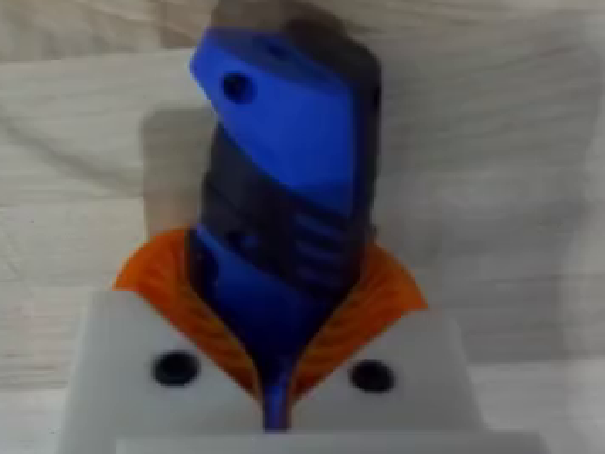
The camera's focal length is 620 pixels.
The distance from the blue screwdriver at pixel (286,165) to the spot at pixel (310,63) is 0.021 meters.
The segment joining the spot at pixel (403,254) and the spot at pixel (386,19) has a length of 0.081 meters.
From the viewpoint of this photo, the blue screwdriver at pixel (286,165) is 0.128 meters away.
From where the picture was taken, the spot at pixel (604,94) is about 0.177 meters away.
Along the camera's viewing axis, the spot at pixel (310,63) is 0.125 meters out.
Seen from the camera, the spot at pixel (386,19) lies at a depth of 0.158 meters.
